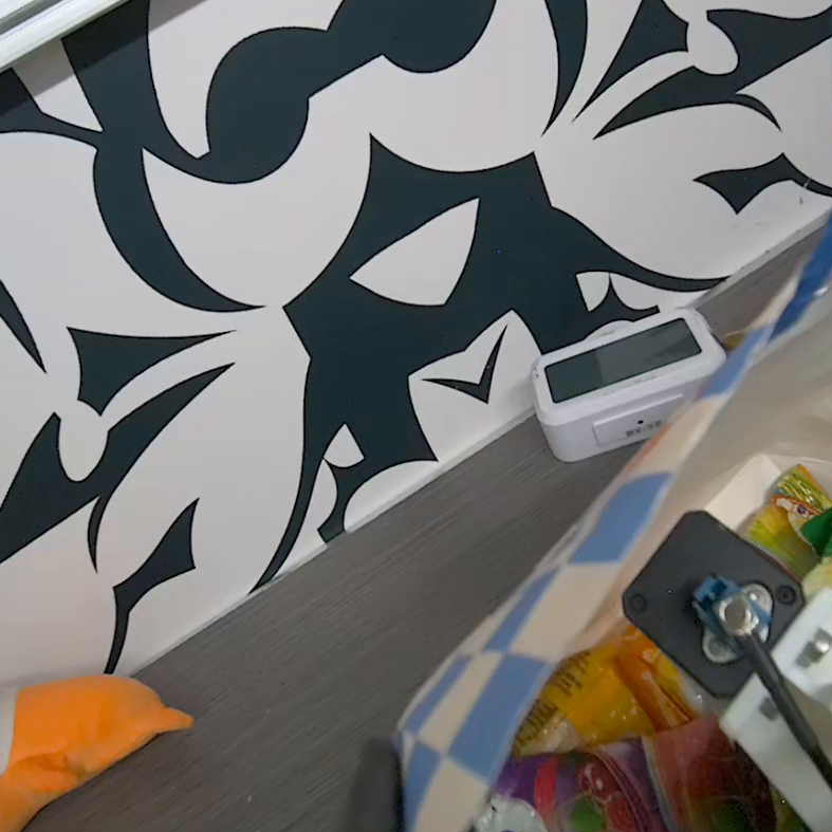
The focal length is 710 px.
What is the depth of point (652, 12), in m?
0.56
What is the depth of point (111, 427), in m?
0.53
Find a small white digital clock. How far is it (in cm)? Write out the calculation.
Pixel: (615, 382)
Edge pixels: (540, 420), (717, 343)
Apparent size = sqrt((717 - 540)^2 + (420 - 343)^2) = 193 px
True size ≈ 13.2 cm
Depth = focal length * true size / apparent size = 710 * 13.2 / 193 = 48.6 cm
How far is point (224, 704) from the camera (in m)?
0.50
